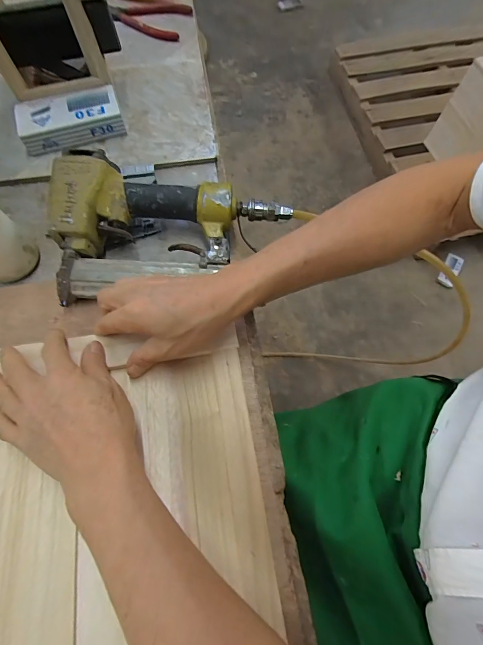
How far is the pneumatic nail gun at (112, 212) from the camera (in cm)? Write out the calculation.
Opposite edges: (56, 273), (293, 216)
Real size ≈ 26.5 cm
Apparent size = √((293 − 56)² + (273 − 216)²) = 244 px
Focal length ≈ 330 px
Distance = focal length × real size / apparent size = 330 × 26.5 / 244 = 35.8 cm
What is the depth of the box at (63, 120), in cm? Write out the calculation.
Opposite edges: (17, 133), (120, 110)
Real size ≈ 13.7 cm
Apparent size = √((120 − 17)² + (133 − 110)²) = 106 px
Distance = focal length × real size / apparent size = 330 × 13.7 / 106 = 42.7 cm
